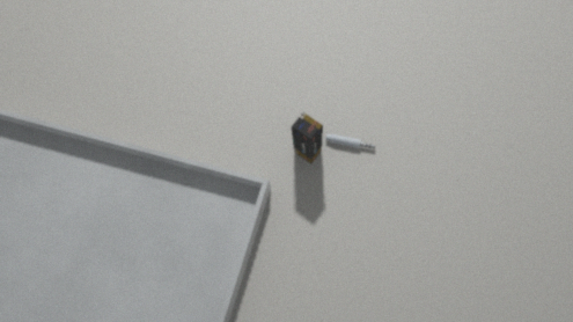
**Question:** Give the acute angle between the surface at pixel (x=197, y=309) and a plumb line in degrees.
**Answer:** 90 deg.

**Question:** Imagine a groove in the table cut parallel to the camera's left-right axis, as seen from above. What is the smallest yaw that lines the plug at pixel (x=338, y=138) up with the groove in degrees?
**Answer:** 13 deg.

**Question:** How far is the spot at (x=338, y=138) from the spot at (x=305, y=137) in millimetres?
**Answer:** 58 mm.

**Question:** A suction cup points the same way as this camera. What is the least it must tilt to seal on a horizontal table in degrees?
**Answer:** 20 deg.

